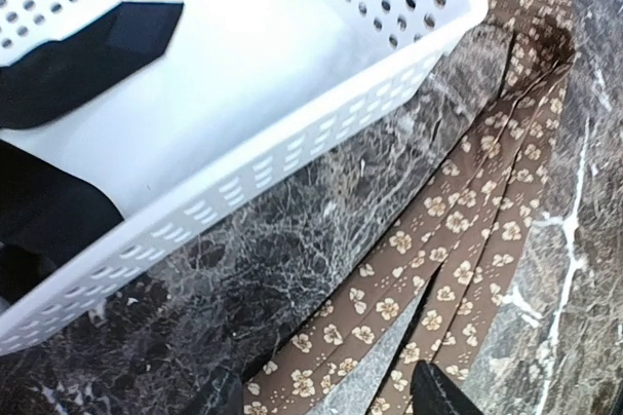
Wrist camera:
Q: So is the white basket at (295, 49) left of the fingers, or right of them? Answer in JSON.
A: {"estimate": "left"}
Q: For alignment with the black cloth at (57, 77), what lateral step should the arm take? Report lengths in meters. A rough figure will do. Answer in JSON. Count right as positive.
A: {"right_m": -0.17}
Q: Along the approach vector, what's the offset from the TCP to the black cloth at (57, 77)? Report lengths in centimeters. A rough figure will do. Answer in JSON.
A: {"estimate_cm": 13}
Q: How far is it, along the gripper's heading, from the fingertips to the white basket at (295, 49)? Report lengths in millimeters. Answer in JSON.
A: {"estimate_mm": 156}
